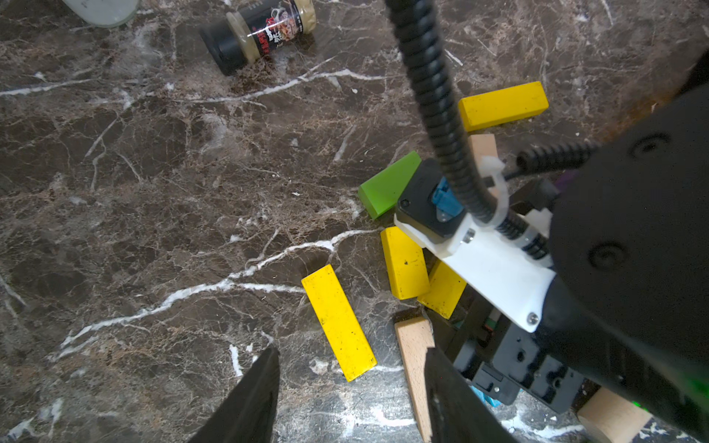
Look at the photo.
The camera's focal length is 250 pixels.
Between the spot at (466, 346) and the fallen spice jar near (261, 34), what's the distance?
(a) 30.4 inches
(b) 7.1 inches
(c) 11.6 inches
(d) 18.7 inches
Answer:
(c) 11.6 inches
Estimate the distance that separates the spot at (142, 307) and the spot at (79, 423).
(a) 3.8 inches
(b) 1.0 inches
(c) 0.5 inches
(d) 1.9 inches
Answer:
(a) 3.8 inches
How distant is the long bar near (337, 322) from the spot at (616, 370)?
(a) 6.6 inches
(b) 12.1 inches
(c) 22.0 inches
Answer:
(a) 6.6 inches
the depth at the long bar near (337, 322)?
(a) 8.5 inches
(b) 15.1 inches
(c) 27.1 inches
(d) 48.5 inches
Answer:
(a) 8.5 inches
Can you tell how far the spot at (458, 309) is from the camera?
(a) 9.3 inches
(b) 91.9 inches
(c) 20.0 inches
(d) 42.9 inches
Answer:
(a) 9.3 inches
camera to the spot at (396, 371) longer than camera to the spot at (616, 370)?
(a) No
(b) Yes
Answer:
(b) Yes
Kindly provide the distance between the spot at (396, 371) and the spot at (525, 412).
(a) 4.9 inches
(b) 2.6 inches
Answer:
(a) 4.9 inches
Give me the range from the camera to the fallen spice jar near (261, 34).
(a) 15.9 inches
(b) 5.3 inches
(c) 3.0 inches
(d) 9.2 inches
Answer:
(d) 9.2 inches
